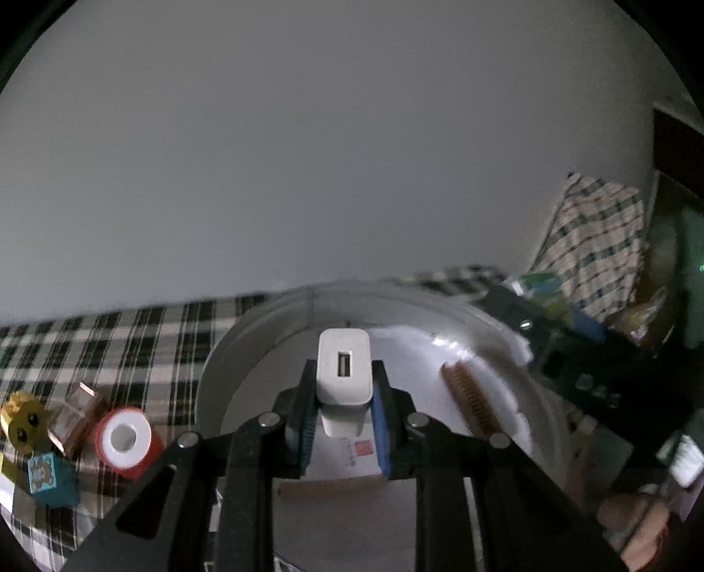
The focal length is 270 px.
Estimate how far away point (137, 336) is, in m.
0.245
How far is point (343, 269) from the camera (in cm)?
38.7
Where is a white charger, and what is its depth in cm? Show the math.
Position in the image: (343, 376)
Edges: (316, 382), (372, 382)
Span in the image = 372 - 316 = 56 px
Actual span: about 2.3 cm
Depth = focal length * actual span / span in the image = 270 * 2.3 / 56 = 11.1 cm
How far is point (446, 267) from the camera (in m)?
0.474
